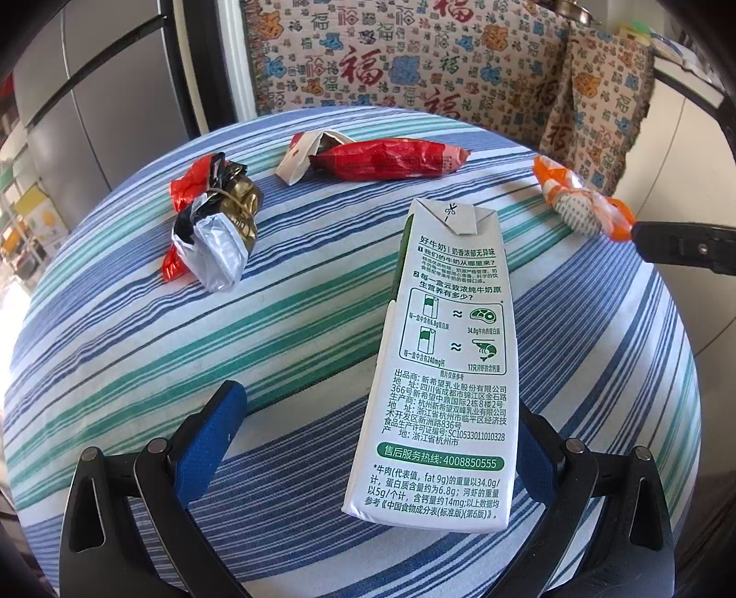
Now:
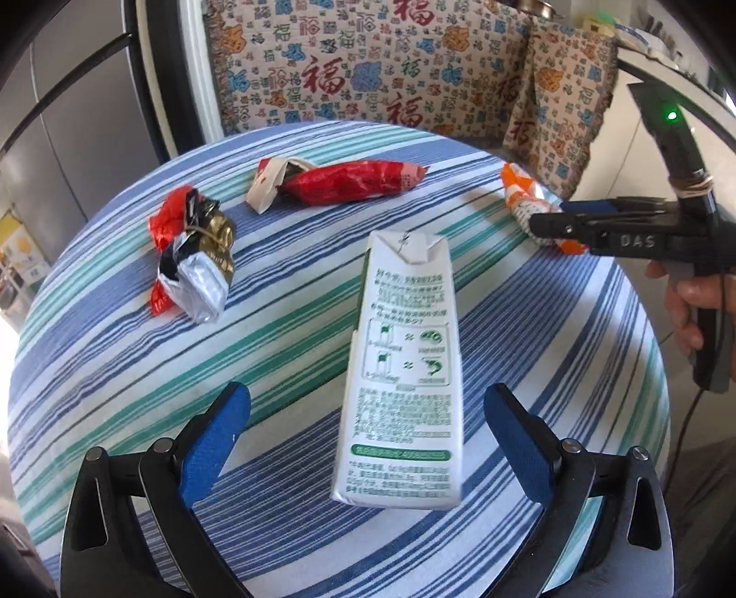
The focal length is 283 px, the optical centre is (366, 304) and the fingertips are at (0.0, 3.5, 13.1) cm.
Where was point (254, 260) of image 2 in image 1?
[279, 231]
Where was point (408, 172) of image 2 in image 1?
[450, 154]
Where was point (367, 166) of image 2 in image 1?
[407, 144]
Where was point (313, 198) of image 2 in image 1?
[347, 173]
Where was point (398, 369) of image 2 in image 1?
[444, 350]
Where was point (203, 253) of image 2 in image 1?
[223, 215]
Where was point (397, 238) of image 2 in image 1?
[443, 207]
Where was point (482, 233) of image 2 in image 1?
[524, 225]
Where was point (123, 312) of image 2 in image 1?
[134, 278]
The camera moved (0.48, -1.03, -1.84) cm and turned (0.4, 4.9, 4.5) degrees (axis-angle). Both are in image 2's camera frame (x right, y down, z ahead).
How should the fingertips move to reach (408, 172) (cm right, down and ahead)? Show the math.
Match in image 1: (450, 154)
Lens distortion: too large to triangulate
Depth ≈ 21.8 cm
Right of the camera ≈ 3.5 cm
Down from the camera ≈ -11.2 cm
Offset = (right, down, depth) − fingertips = (3.5, -11.2, 21.8) − (0.0, 3.5, 13.1) = (3.5, -14.7, 8.7) cm
Would closing now pinch that exact spot? no
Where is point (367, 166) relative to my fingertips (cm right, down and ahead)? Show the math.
Match in image 1: (407, 144)
Lens distortion: too large to triangulate
Depth ≈ 21.4 cm
Right of the camera ≈ 0.1 cm
Down from the camera ≈ -11.4 cm
Offset = (right, down, depth) − fingertips = (0.1, -11.4, 21.4) − (0.0, 3.5, 13.1) = (0.1, -14.9, 8.3) cm
Would closing now pinch that exact spot? no
